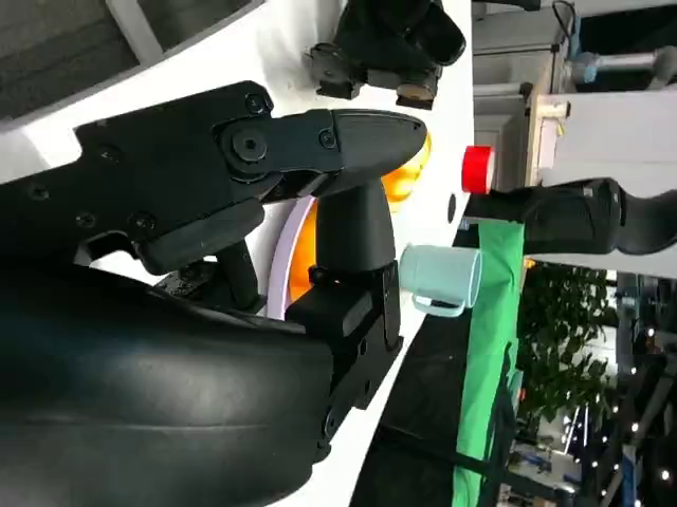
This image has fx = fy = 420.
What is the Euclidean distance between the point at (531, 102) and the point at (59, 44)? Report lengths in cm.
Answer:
175.3 centimeters
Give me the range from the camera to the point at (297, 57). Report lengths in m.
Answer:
0.286 meters
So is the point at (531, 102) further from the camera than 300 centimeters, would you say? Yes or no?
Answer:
no
